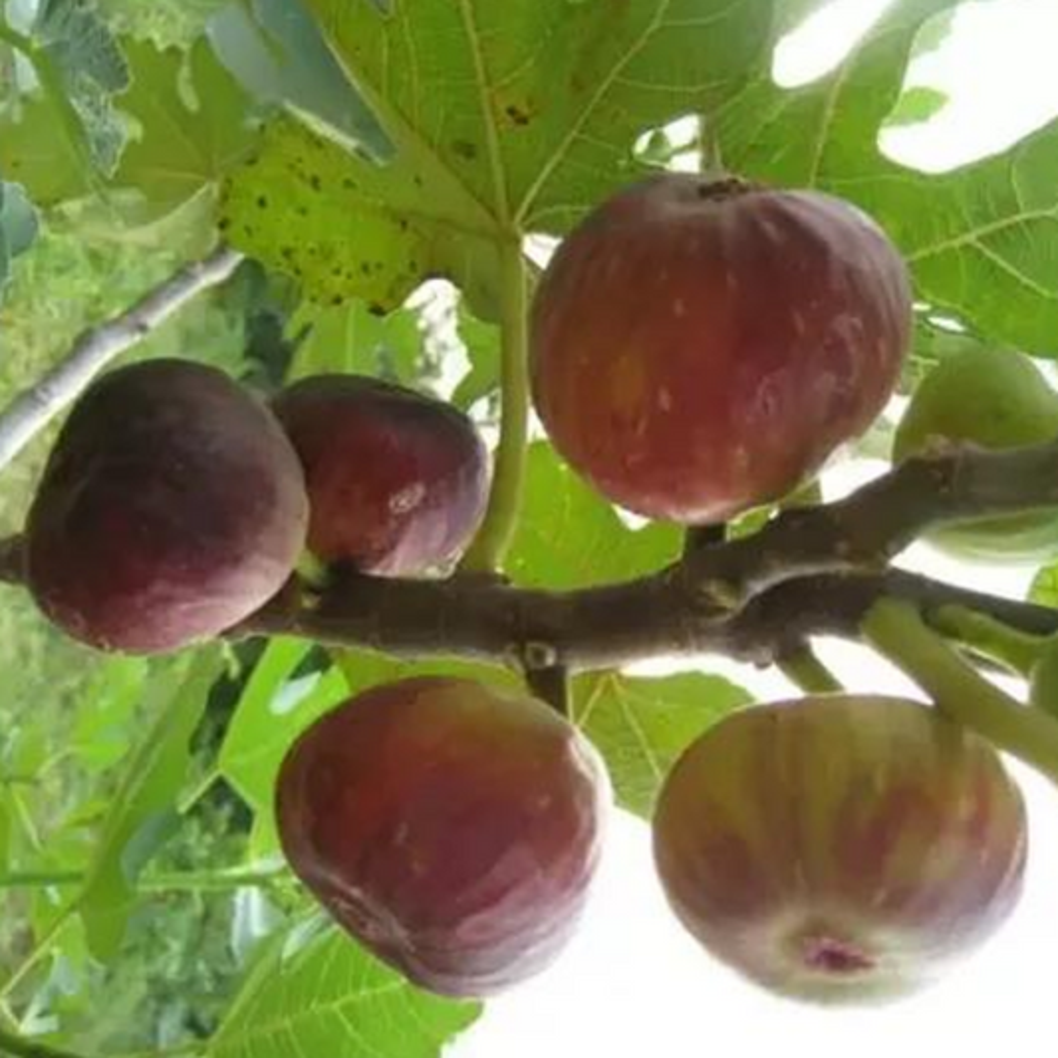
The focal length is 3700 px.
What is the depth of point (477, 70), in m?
0.532
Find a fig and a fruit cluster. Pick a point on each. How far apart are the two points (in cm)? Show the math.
Fig: at (713, 344), depth: about 48.1 cm
Fruit cluster: at (503, 779), depth: about 48.9 cm
Gap across the image: about 6.3 cm
Depth gap = 48.9 - 48.1 = 0.8 cm
Straight-line distance = sqrt(gap across the image^2 + depth gap^2) = sqrt(6.3^2 + 0.8^2) = 6.4 cm
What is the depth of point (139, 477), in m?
0.498
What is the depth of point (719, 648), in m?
0.494
